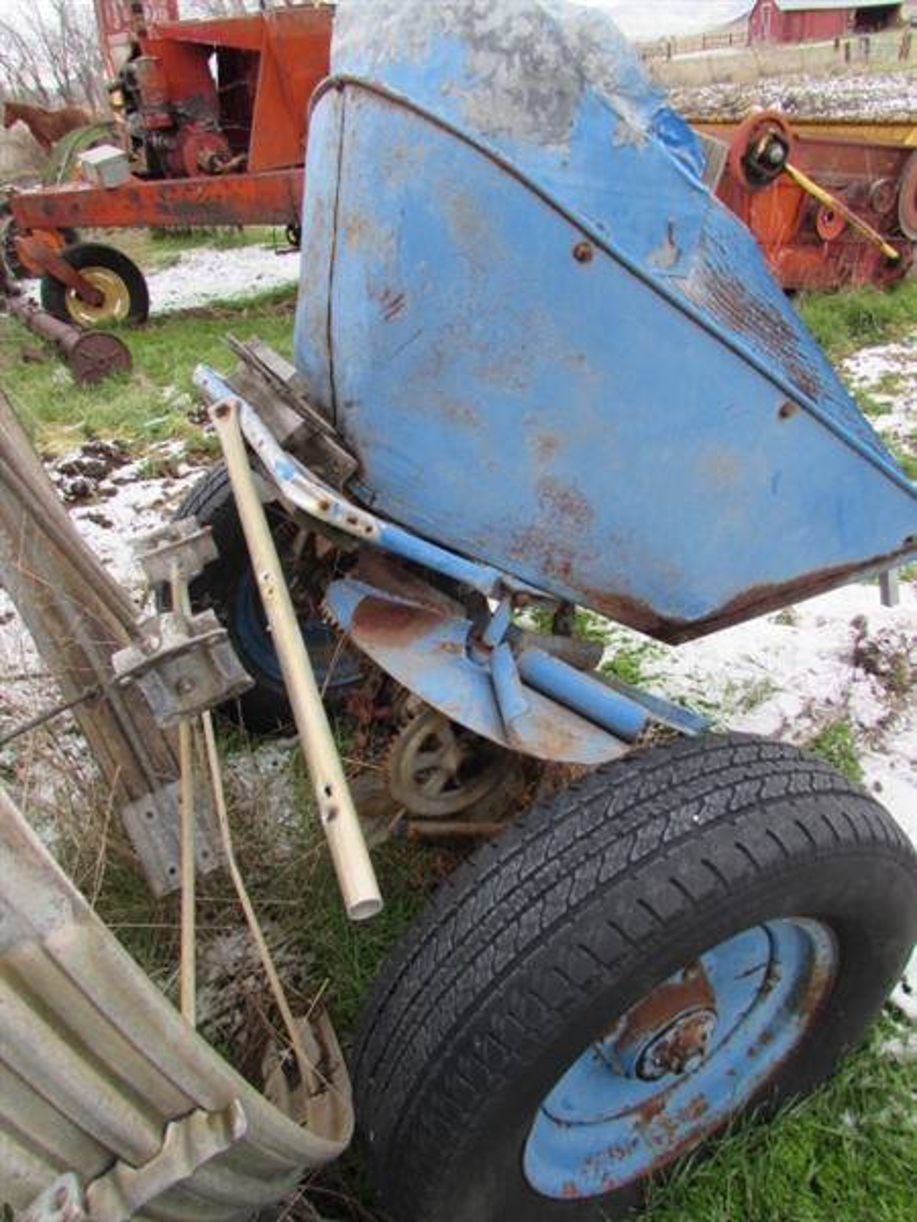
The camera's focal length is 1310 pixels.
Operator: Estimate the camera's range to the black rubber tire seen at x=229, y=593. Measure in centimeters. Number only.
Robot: 232.4
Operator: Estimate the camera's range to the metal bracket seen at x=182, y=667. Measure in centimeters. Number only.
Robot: 152.5
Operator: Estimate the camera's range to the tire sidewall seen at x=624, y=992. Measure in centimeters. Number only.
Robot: 147.2
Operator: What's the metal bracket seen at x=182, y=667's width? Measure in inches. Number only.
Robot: 6.2
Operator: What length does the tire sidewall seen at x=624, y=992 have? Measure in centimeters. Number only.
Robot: 69.7
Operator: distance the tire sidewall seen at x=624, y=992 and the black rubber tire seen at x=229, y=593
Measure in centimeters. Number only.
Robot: 113.5
